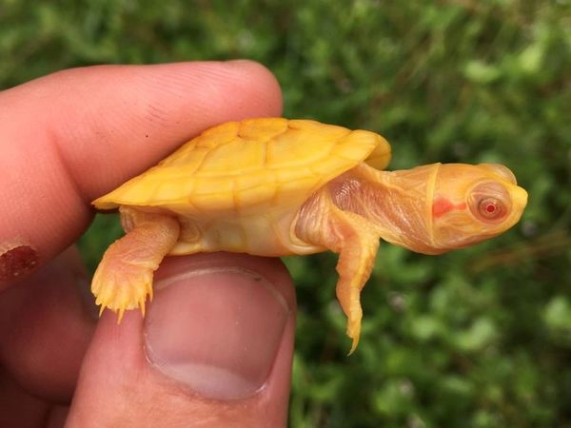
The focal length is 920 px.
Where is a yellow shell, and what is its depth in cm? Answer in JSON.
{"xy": [247, 181], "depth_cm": 9.3}
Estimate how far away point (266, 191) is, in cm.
9.3
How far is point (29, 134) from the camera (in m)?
0.11
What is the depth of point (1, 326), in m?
0.12
